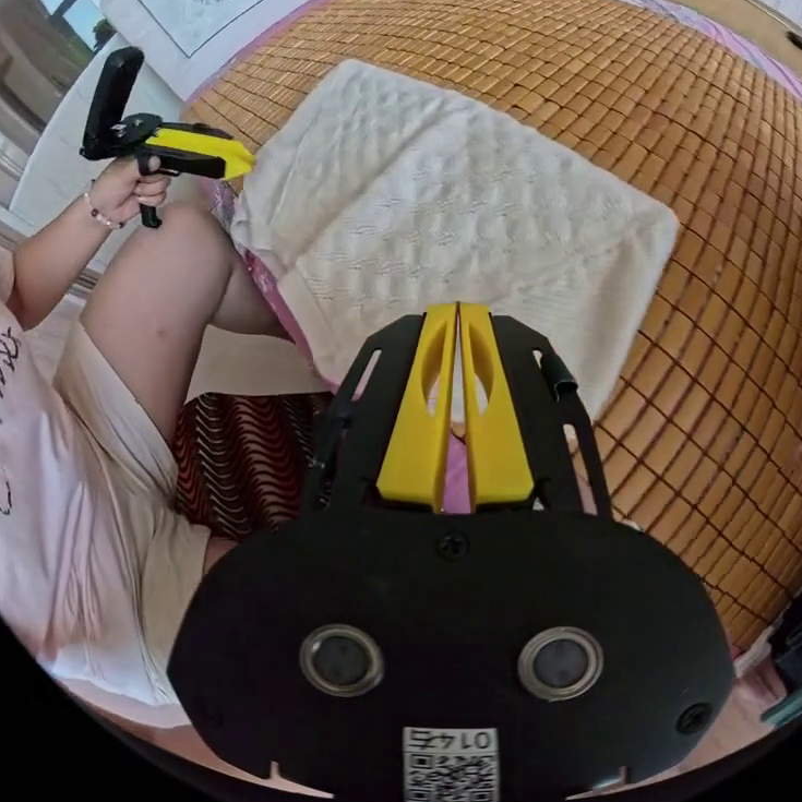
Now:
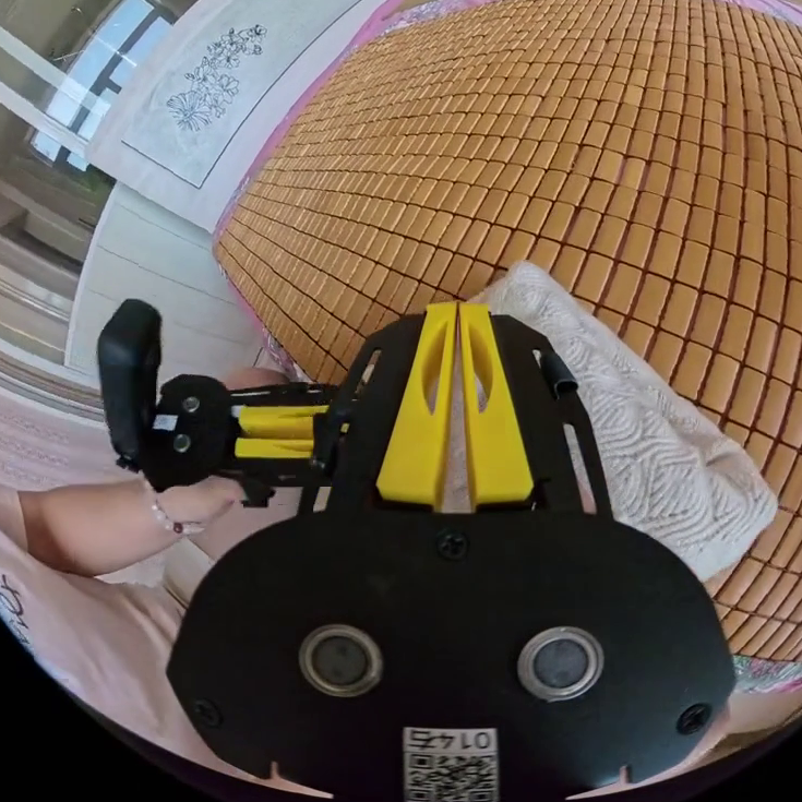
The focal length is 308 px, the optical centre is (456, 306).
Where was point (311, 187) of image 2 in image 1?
[295, 71]
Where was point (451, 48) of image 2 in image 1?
out of view
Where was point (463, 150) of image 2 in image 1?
[427, 68]
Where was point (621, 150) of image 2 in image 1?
[544, 94]
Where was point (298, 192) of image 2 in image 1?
[281, 74]
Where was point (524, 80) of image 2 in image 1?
[498, 34]
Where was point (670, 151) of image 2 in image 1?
[582, 104]
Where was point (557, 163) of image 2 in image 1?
[492, 91]
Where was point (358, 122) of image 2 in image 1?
[353, 31]
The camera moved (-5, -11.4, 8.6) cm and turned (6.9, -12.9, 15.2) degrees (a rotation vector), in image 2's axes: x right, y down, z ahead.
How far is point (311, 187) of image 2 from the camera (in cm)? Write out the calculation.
Match in image 1: (295, 71)
Lens distortion: too large to triangulate
Estimated depth ≈ 55.6 cm
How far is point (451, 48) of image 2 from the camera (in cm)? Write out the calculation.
Match in image 1: out of view, so can't triangulate
Estimated depth ≈ 52.1 cm
